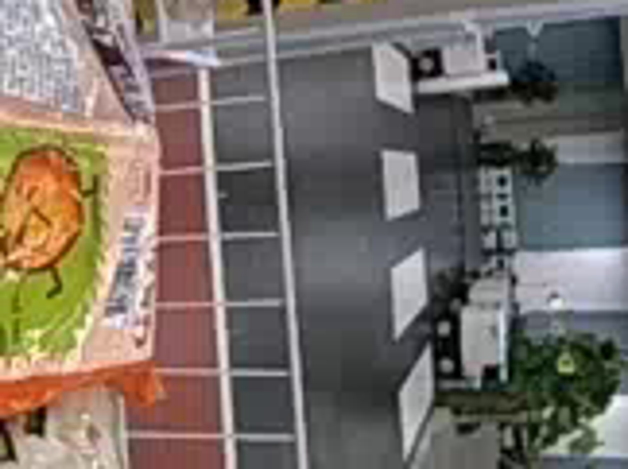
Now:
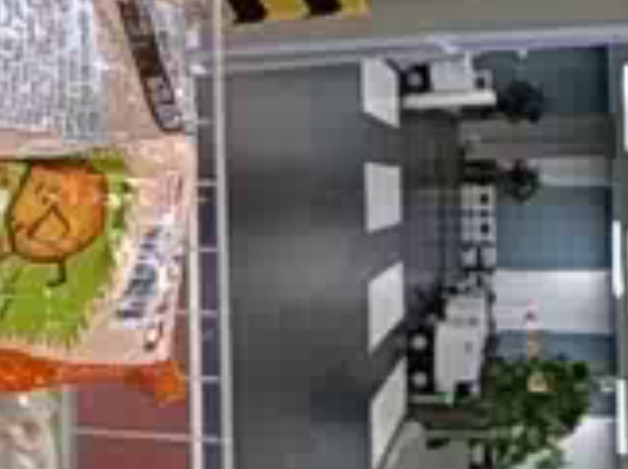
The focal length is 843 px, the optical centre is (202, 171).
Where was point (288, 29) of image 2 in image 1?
[303, 16]
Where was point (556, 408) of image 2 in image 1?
[585, 389]
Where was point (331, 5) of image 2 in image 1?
out of view
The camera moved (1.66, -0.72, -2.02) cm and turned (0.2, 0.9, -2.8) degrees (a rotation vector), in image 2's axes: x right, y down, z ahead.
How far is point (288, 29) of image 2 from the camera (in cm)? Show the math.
Match in image 1: (303, 16)
Lens distortion: small
Corrected for the turn = (303, 16) rotated by (-0.2, -0.9, 2.8) degrees = (297, 24)
Shift in x = 297 - 288 = 9 px, too small to triangulate
Depth by eye ≈ 207.5 cm
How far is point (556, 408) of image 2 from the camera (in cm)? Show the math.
Match in image 1: (585, 389)
Lens distortion: small
Corrected for the turn = (585, 389) rotated by (-0.2, -0.9, 2.8) degrees = (558, 409)
Shift in x = 558 - 556 = 2 px, too small to triangulate
Depth by eye ≈ 751.3 cm
